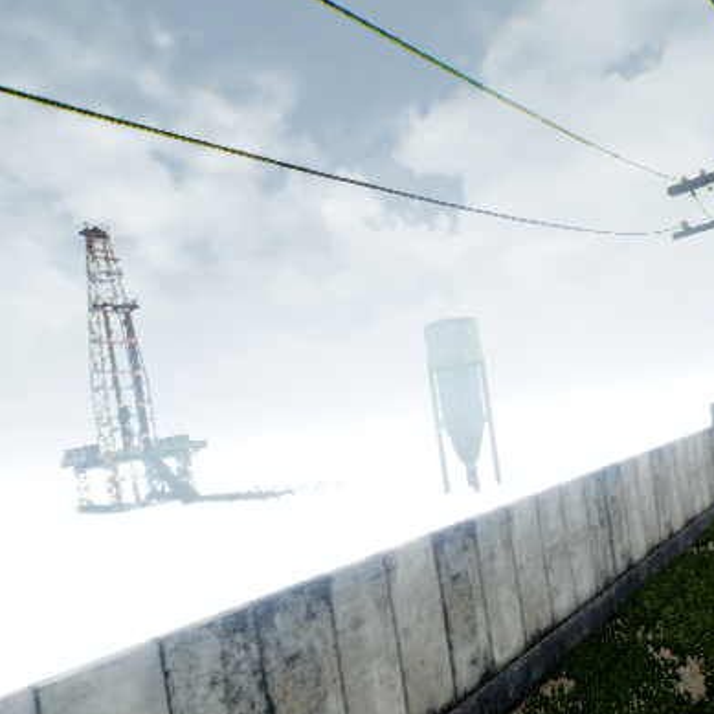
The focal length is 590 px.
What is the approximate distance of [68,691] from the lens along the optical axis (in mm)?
5383

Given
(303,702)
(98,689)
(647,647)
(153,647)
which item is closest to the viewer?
(98,689)

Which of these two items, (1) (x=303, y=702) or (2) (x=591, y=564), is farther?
(2) (x=591, y=564)

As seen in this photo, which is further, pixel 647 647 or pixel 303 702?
pixel 647 647

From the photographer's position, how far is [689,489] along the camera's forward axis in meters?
19.8

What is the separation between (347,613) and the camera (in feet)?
26.1

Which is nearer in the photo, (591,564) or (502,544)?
(502,544)

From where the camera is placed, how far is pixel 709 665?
10438mm

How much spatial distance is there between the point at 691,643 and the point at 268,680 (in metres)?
9.67

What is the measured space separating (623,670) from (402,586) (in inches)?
221

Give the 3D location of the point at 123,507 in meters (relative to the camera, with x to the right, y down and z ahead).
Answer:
(-27.46, 18.40, 68.74)

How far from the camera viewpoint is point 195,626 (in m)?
6.41

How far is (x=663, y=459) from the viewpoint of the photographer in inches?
721

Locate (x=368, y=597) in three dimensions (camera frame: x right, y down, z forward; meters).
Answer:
(0.17, 3.62, 8.29)

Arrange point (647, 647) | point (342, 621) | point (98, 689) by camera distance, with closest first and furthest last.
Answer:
point (98, 689)
point (342, 621)
point (647, 647)

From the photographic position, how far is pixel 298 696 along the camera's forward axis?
23.3ft

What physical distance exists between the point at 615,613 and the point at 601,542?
6.26 ft

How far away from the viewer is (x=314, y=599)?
7.62m

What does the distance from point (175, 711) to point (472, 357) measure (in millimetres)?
38820

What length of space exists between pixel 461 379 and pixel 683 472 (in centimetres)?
2336

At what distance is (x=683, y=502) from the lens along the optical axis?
19.2 m

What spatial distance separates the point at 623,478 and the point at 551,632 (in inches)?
226

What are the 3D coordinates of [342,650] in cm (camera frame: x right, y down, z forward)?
(-20, 417, 776)
